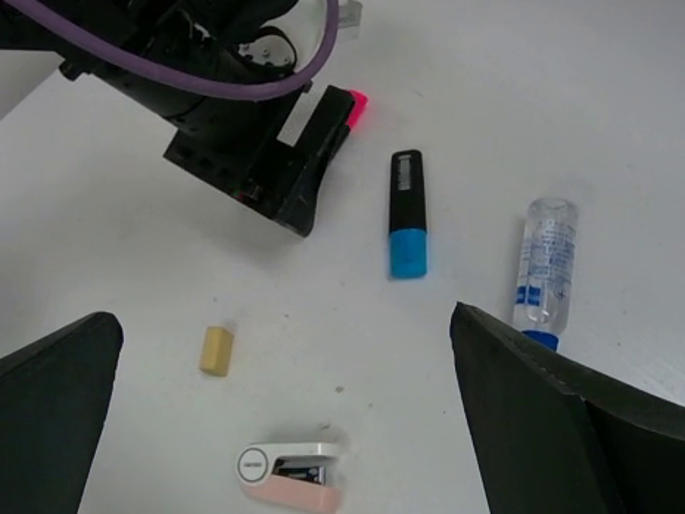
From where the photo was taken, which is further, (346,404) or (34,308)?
(34,308)

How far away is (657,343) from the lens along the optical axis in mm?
357

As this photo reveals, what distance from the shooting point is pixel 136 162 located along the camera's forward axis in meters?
0.552

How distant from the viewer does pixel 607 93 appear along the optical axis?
0.440 m

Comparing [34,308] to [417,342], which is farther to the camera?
[34,308]

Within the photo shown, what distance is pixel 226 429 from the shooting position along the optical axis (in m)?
0.409

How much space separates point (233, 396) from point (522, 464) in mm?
337

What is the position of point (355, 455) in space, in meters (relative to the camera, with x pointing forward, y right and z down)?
(0.377, 0.008, 0.128)

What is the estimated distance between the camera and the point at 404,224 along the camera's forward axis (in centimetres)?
42.2

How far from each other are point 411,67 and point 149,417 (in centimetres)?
35.9

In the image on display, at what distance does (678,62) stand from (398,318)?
278 millimetres

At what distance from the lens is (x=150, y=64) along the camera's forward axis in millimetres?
266

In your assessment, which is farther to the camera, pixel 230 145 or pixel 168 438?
pixel 168 438

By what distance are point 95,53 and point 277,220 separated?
0.164 metres

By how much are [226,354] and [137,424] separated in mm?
87

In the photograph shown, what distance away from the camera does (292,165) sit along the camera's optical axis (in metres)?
0.388

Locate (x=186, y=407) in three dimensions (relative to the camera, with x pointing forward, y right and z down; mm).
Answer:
(425, -116, 111)

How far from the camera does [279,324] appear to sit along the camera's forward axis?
17.02 inches

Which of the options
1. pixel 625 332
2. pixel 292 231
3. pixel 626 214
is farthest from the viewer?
pixel 292 231

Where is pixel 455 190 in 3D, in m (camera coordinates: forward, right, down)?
(0.439, 0.084, -0.049)

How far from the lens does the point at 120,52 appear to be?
0.257m

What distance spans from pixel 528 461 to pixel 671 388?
29.0cm

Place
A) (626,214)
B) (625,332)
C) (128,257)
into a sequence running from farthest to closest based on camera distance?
1. (128,257)
2. (626,214)
3. (625,332)
